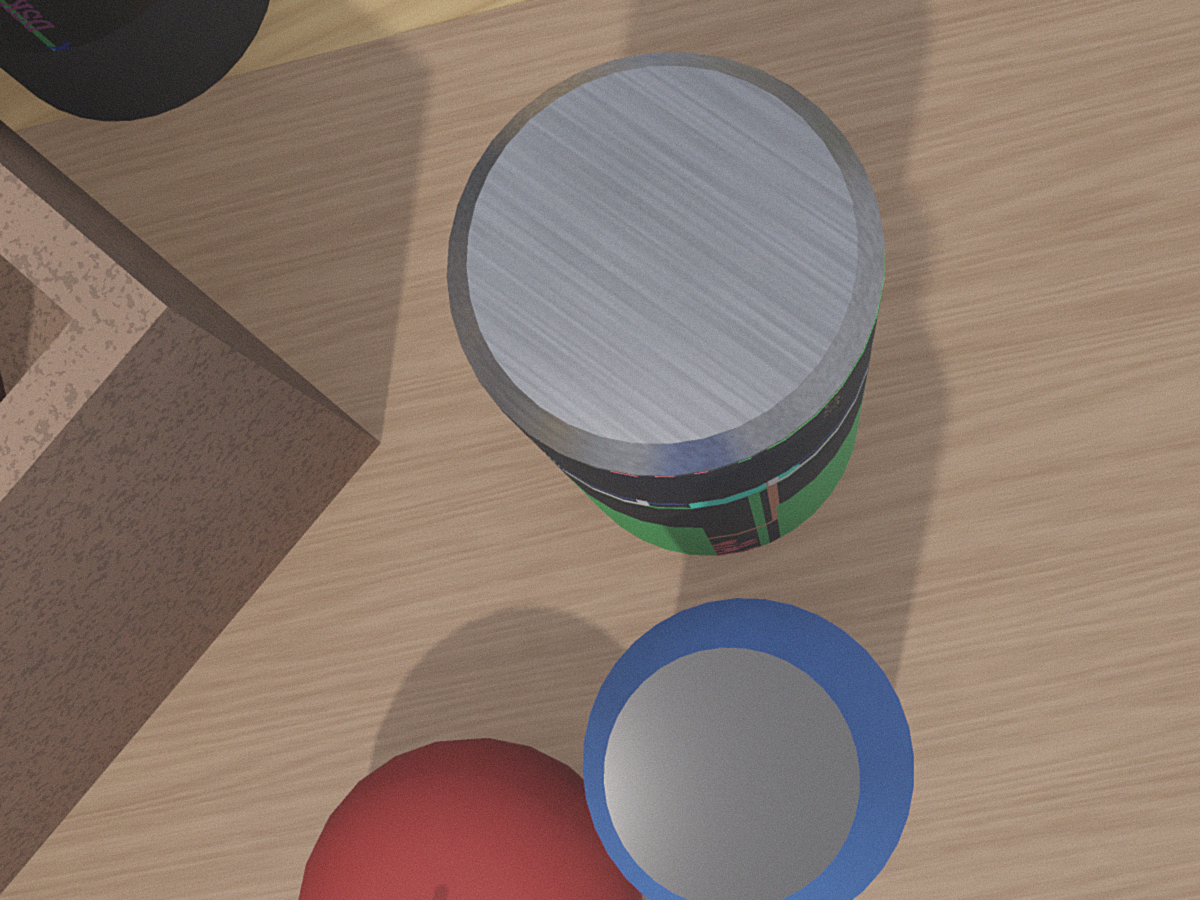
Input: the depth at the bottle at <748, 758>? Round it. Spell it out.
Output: eighteen centimetres
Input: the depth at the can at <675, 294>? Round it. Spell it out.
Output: twenty-two centimetres
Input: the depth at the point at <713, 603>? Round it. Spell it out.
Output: twenty-three centimetres
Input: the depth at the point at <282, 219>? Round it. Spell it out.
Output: thirty-six centimetres
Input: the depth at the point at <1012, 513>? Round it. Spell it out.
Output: thirty-three centimetres
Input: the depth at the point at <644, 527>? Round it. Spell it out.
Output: twenty-nine centimetres
